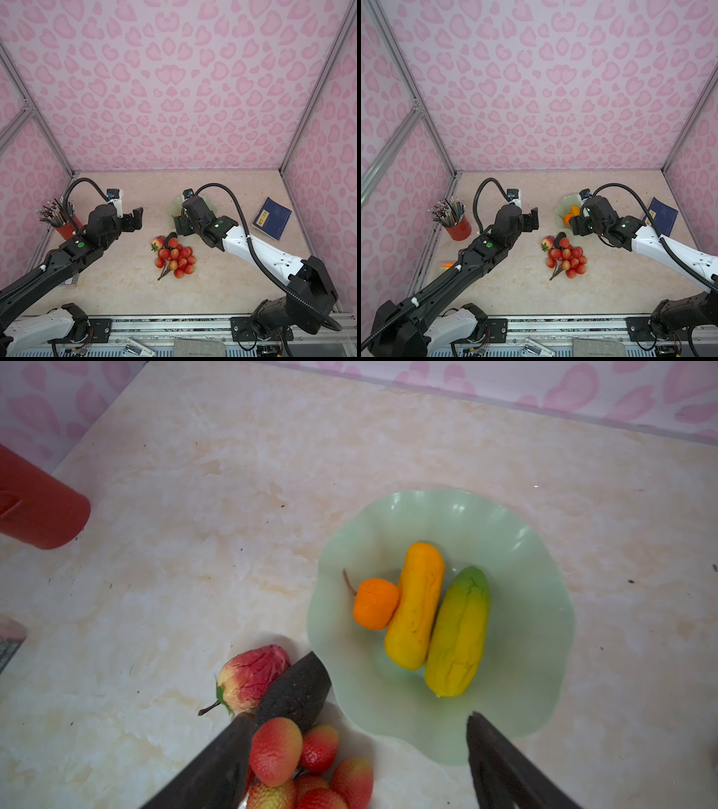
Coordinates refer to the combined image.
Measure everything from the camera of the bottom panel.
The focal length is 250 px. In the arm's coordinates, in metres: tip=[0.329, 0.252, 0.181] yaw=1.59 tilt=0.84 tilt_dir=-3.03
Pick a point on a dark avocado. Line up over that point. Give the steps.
Dark avocado: at (296, 694)
Going straight down, the gripper lands at: (369, 707)
Offset right in the image: about -0.063 m
Offset up in the image: about 0.009 m
Image right, in the arm's axes = (cos(yaw), sin(yaw)) = (cos(1.59), sin(1.59)) = (-0.019, 1.000)
Image up, in the arm's axes = (-sin(yaw), cos(yaw)) = (-1.000, -0.019)
Move = offset right * image right + offset up * image up = -0.063 * (-0.019, 1.000) + 0.009 * (-1.000, -0.019) = (-0.008, -0.063) m
Goal = tip + move = (0.329, 0.252) + (-0.008, -0.063) = (0.321, 0.189) m
Length of the move = sqrt((-0.008)^2 + (-0.063)^2) = 0.064 m
Lined up before the move (within 0.02 m)? 0.064 >= 0.02, so no
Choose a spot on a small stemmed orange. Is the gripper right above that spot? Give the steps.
Small stemmed orange: at (375, 602)
Going straight down, the gripper lands at: (369, 707)
Offset right in the image: about 0.008 m
Offset up in the image: about 0.081 m
Image right, in the arm's axes = (cos(yaw), sin(yaw)) = (cos(1.59), sin(1.59)) = (-0.019, 1.000)
Image up, in the arm's axes = (-sin(yaw), cos(yaw)) = (-1.000, -0.019)
Move = offset right * image right + offset up * image up = 0.008 * (-0.019, 1.000) + 0.081 * (-1.000, -0.019) = (-0.081, 0.006) m
Goal = tip + move = (0.329, 0.252) + (-0.081, 0.006) = (0.248, 0.258) m
Length of the move = sqrt((-0.081)^2 + 0.006^2) = 0.081 m
Lined up (within 0.02 m)? 0.081 >= 0.02, so no
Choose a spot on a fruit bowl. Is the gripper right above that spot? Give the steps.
Fruit bowl: at (544, 640)
Going straight down, the gripper lands at: (369, 707)
Offset right in the image: about 0.149 m
Offset up in the image: about 0.047 m
Image right, in the arm's axes = (cos(yaw), sin(yaw)) = (cos(1.59), sin(1.59)) = (-0.019, 1.000)
Image up, in the arm's axes = (-sin(yaw), cos(yaw)) = (-1.000, -0.019)
Move = offset right * image right + offset up * image up = 0.149 * (-0.019, 1.000) + 0.047 * (-1.000, -0.019) = (-0.050, 0.148) m
Goal = tip + move = (0.329, 0.252) + (-0.050, 0.148) = (0.279, 0.400) m
Length of the move = sqrt((-0.050)^2 + 0.148^2) = 0.156 m
Lined up (within 0.02 m)? 0.156 >= 0.02, so no
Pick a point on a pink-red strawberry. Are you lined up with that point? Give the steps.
Pink-red strawberry: at (252, 679)
Going straight down, the gripper lands at: (369, 707)
Offset right in the image: about -0.108 m
Offset up in the image: about 0.021 m
Image right, in the arm's axes = (cos(yaw), sin(yaw)) = (cos(1.59), sin(1.59)) = (-0.019, 1.000)
Image up, in the arm's axes = (-sin(yaw), cos(yaw)) = (-1.000, -0.019)
Move = offset right * image right + offset up * image up = -0.108 * (-0.019, 1.000) + 0.021 * (-1.000, -0.019) = (-0.019, -0.108) m
Goal = tip + move = (0.329, 0.252) + (-0.019, -0.108) = (0.310, 0.144) m
Length of the move = sqrt((-0.019)^2 + (-0.108)^2) = 0.110 m
Lined up (within 0.02 m)? 0.110 >= 0.02, so no
